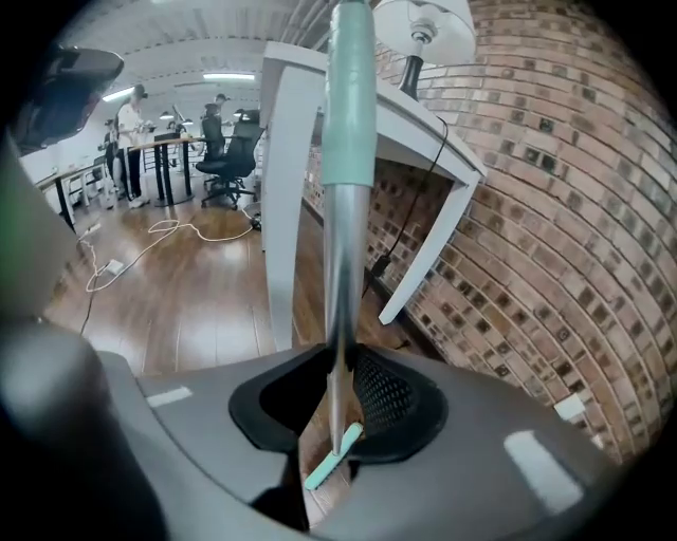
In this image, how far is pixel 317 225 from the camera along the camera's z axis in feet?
4.987

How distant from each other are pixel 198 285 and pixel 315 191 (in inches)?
53.23

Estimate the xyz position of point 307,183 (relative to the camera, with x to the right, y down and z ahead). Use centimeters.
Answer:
(-39.7, -99.0, 176.0)

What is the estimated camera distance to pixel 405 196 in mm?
670

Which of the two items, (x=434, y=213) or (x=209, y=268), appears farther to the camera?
(x=209, y=268)

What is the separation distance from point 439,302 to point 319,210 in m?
1.318

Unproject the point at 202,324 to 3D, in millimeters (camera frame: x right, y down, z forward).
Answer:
(-584, 252, 525)

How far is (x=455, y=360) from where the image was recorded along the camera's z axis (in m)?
0.514

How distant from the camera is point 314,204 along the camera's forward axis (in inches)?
63.60

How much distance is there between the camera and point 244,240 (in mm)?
1067

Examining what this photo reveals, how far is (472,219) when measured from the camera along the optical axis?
440 millimetres

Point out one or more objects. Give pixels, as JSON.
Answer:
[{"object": "broom", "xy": [346, 201]}]

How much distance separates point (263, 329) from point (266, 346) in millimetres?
77

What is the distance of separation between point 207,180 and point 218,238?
1.978 meters

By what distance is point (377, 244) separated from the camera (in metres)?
0.883

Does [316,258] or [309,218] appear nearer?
[316,258]

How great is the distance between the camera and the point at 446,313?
1.821 feet

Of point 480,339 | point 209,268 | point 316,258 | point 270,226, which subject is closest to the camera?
point 270,226
